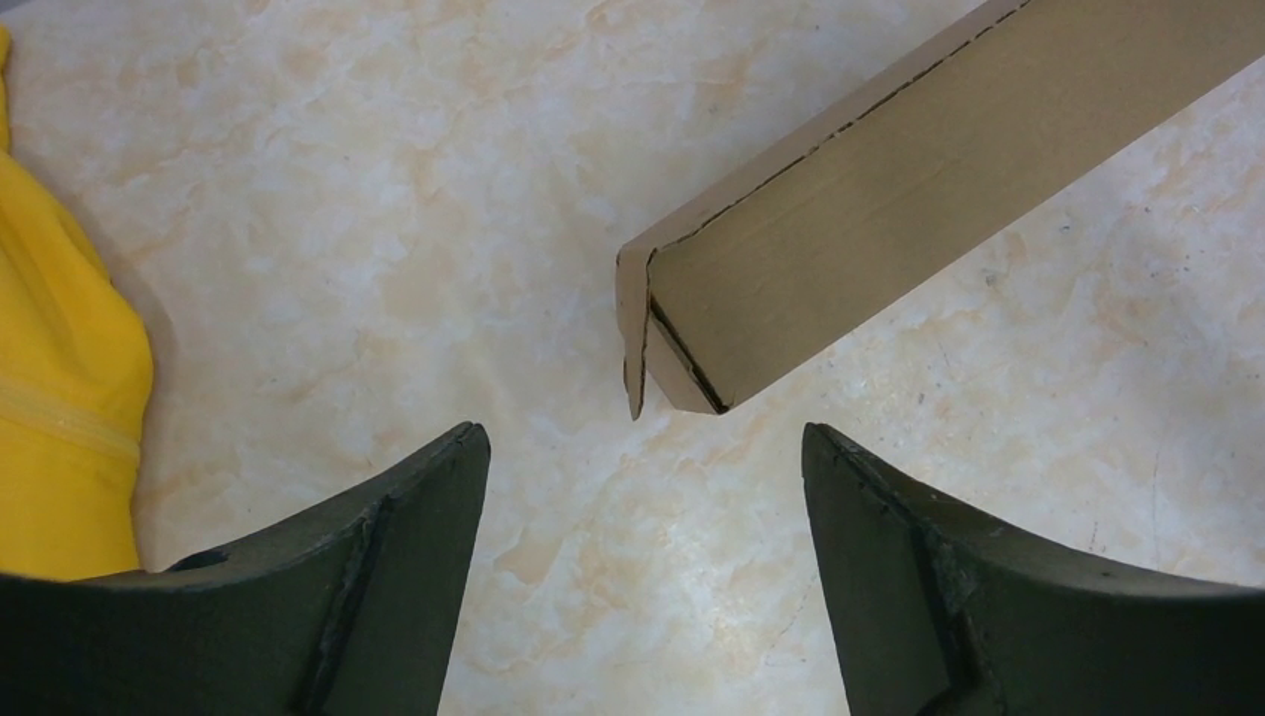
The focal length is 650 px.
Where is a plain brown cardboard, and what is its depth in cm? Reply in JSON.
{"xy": [1047, 81], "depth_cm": 21.0}
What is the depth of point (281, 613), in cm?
6.5
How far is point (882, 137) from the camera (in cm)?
20.6
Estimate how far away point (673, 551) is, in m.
0.38
